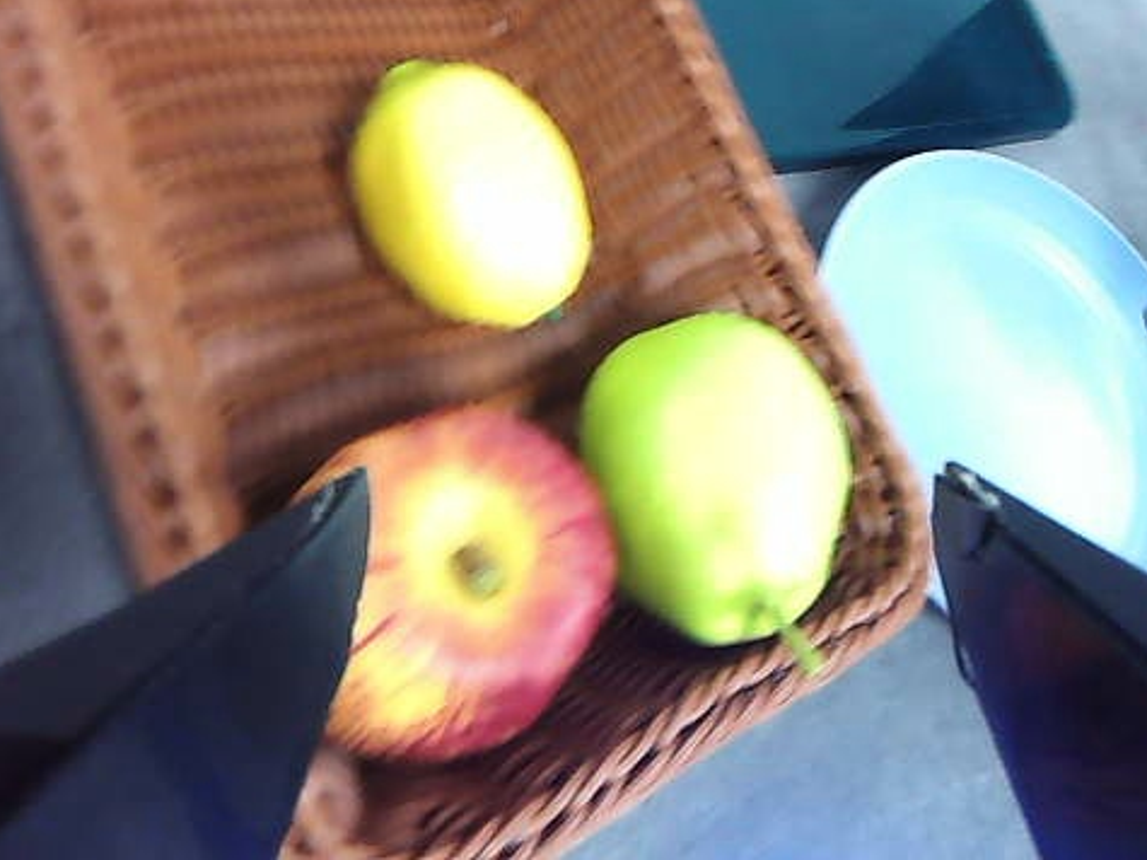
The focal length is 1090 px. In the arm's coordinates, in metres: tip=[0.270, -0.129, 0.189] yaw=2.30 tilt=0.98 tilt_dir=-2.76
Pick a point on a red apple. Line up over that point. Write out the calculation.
Red apple: pixel (467, 573)
Where the gripper would land: (327, 725)
Error right in the picture ≈ 0.010 m
Error up in the picture ≈ 0.020 m
Picture right, in the arm's axes = (cos(yaw), sin(yaw)) = (cos(2.30), sin(2.30)) = (-0.666, 0.746)
Picture up, in the arm's axes = (-sin(yaw), cos(yaw)) = (-0.746, -0.666)
Move = error right × picture right + error up × picture up = 0.010 × (-0.666, 0.746) + 0.020 × (-0.746, -0.666) = (-0.022, -0.006) m
Target = tip + move = (0.270, -0.129) + (-0.022, -0.006) = (0.248, -0.135) m
Length of the move = √((-0.022)² + (-0.006)²) = 0.023 m
Lined up before the move (within 0.02 m)? 0.023 ≥ 0.02, so no
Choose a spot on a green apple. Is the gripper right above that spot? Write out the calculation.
Green apple: pixel (718, 472)
Where the gripper would land: (327, 725)
Error right in the picture ≈ 0.068 m
Error up in the picture ≈ 0.051 m
Picture right, in the arm's axes = (cos(yaw), sin(yaw)) = (cos(2.30), sin(2.30)) = (-0.666, 0.746)
Picture up, in the arm's axes = (-sin(yaw), cos(yaw)) = (-0.746, -0.666)
Move = error right × picture right + error up × picture up = 0.068 × (-0.666, 0.746) + 0.051 × (-0.746, -0.666) = (-0.083, 0.017) m
Target = tip + move = (0.270, -0.129) + (-0.083, 0.017) = (0.187, -0.112) m
Length of the move = √((-0.083)² + 0.017²) = 0.085 m
Lined up (within 0.02 m)? 0.085 ≥ 0.02, so no
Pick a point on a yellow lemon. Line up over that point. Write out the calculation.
Yellow lemon: pixel (467, 192)
Where the gripper would land: (327, 725)
Error right in the picture ≈ 0.003 m
Error up in the picture ≈ 0.119 m
Picture right, in the arm's axes = (cos(yaw), sin(yaw)) = (cos(2.30), sin(2.30)) = (-0.666, 0.746)
Picture up, in the arm's axes = (-sin(yaw), cos(yaw)) = (-0.746, -0.666)
Move = error right × picture right + error up × picture up = 0.003 × (-0.666, 0.746) + 0.119 × (-0.746, -0.666) = (-0.091, -0.077) m
Target = tip + move = (0.270, -0.129) + (-0.091, -0.077) = (0.179, -0.206) m
Length of the move = √((-0.091)² + (-0.077)²) = 0.119 m
Lined up before the move (within 0.02 m)? 0.119 ≥ 0.02, so no
